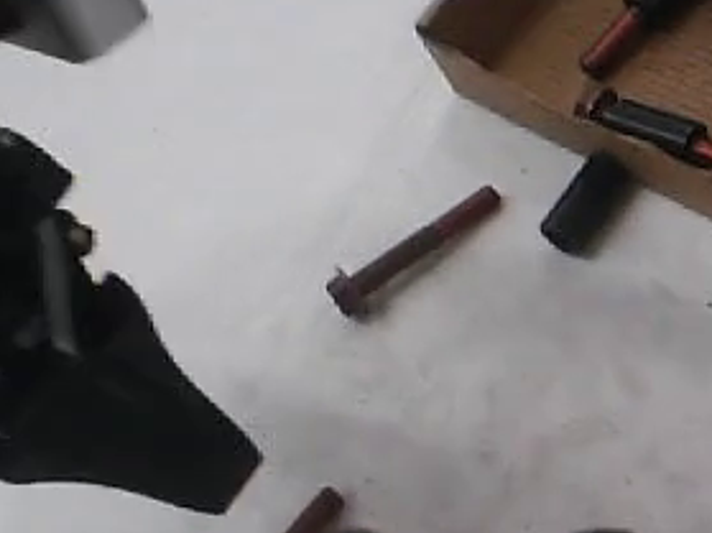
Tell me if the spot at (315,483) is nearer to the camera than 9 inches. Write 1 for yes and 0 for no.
0
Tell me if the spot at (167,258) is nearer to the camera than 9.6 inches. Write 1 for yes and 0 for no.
0
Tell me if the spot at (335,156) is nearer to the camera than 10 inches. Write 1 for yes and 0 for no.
0
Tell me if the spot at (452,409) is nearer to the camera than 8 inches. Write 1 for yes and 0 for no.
0
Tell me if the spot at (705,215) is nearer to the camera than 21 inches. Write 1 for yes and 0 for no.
1
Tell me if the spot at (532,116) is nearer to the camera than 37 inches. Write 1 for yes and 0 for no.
1
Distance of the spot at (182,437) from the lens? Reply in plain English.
In this image, the depth of the spot at (182,437) is roughly 13.0 inches.
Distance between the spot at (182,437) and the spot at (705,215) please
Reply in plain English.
The 3D distance between the spot at (182,437) and the spot at (705,215) comes to 8.0 inches.
